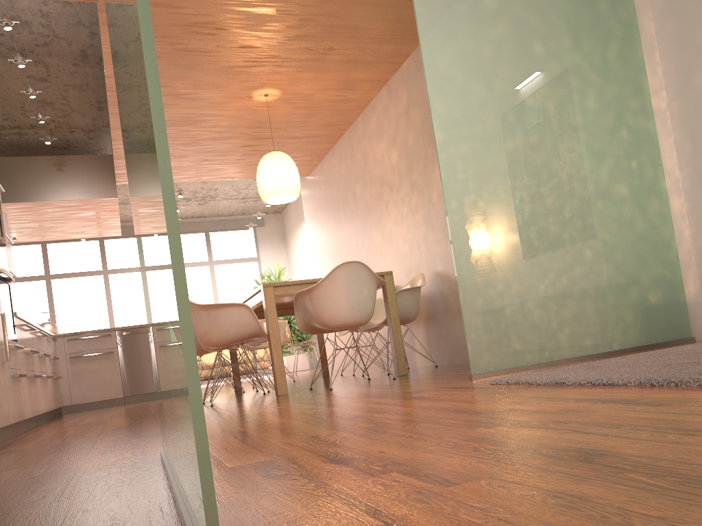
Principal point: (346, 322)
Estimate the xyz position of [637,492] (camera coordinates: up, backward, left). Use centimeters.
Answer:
(-23, -83, -40)

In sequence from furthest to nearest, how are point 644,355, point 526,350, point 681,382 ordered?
point 526,350, point 644,355, point 681,382

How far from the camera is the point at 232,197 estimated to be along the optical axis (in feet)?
37.1

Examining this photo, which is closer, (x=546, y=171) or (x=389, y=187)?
(x=546, y=171)

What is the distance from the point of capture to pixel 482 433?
1483 mm

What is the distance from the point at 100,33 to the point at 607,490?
16.6 feet

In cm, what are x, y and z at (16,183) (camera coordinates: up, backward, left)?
(169, -740, 403)

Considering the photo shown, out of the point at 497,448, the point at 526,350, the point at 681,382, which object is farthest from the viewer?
the point at 526,350

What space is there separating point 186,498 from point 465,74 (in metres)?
3.03

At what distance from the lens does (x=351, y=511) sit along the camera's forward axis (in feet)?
3.11

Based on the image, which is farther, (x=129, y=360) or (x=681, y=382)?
(x=129, y=360)

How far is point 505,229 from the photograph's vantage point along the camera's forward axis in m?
3.34

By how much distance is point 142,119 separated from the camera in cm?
85

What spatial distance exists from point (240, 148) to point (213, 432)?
5351mm

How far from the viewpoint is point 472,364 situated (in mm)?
3195

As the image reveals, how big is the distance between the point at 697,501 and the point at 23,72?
6824 mm

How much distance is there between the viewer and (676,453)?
39.7 inches

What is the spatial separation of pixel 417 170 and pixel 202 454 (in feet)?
17.0

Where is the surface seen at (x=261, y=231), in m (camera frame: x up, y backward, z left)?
(1.92, -12.89, 1.81)

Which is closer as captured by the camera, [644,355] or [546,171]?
[644,355]

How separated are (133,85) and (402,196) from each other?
5.09 meters

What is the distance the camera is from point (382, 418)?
2.08 metres

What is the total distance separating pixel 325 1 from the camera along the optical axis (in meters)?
4.40
